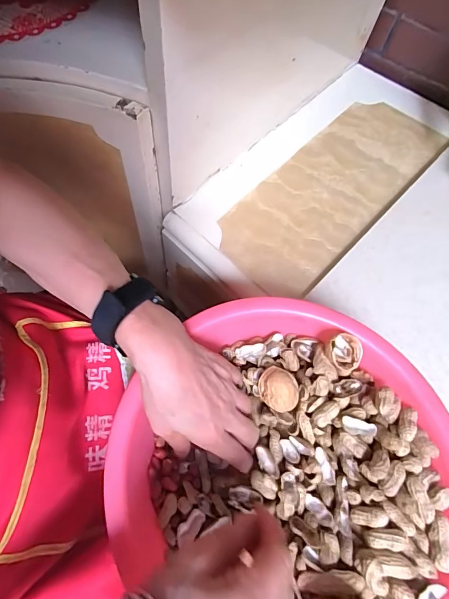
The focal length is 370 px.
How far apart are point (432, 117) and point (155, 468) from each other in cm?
62.5

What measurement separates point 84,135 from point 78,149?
3.0 cm

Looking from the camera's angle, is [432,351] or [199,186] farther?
[199,186]

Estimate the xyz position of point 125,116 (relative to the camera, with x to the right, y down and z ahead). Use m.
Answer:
(-0.101, -0.185, 0.341)

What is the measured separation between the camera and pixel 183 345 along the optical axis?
0.287 meters

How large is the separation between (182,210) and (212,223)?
49 mm

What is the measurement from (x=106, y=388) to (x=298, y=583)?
0.704ft

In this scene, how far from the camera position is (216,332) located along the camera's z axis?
1.152 feet

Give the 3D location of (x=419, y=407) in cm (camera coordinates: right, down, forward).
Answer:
(15.3, 8.4, 34.2)

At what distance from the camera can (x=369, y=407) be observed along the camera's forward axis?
34.5cm

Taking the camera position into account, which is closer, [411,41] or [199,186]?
[199,186]

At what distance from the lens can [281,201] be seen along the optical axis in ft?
1.664

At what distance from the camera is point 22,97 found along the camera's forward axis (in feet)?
1.150

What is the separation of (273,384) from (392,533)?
0.124 meters

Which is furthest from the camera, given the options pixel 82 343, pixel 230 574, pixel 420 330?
pixel 420 330

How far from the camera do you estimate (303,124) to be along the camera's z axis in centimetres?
58.5

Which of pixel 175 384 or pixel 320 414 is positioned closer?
pixel 175 384

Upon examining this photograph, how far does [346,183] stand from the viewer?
529 millimetres

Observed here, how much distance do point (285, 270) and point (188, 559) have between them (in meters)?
0.314

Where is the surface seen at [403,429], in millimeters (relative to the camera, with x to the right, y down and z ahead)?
(135, 98, 329)

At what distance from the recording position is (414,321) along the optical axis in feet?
1.471

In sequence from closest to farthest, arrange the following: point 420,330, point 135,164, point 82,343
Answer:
1. point 82,343
2. point 135,164
3. point 420,330

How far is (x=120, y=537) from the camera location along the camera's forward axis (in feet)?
0.901
